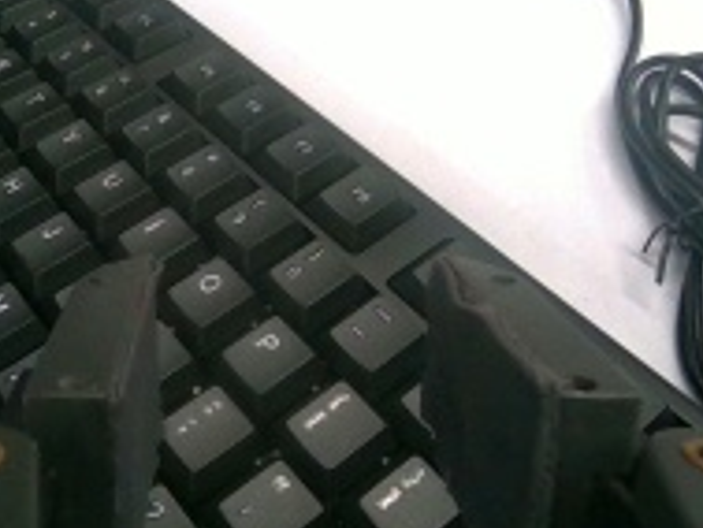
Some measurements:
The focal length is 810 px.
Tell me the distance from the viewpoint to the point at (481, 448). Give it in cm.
8.7
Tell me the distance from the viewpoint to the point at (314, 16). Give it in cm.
25.8
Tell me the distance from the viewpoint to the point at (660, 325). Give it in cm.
19.3
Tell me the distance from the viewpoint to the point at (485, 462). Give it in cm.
8.6
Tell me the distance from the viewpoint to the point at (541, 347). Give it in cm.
8.1
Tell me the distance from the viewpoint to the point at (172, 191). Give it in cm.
18.1
